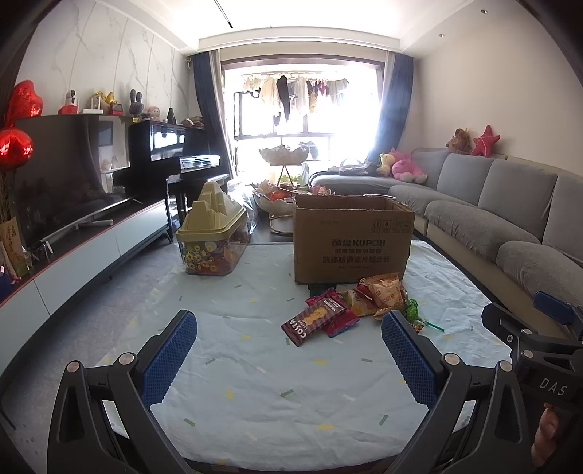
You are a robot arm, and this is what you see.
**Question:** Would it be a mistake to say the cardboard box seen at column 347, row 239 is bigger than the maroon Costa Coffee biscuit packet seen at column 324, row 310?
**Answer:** No

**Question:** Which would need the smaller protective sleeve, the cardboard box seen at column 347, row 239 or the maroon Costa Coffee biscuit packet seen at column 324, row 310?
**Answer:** The maroon Costa Coffee biscuit packet

